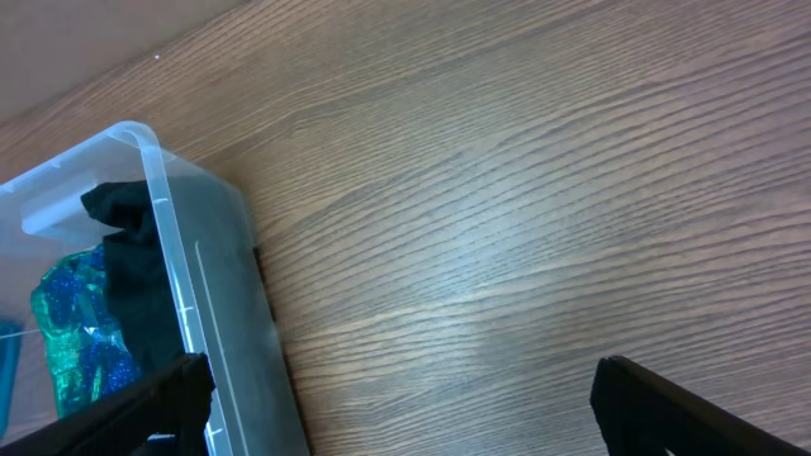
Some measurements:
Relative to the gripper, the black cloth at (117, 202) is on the left.
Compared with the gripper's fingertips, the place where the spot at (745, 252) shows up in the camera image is higher.
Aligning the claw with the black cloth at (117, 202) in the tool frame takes 23.6 cm left and 5.0 cm down.
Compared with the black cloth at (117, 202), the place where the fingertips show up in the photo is lower.
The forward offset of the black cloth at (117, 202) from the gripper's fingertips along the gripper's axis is 24.0 cm.
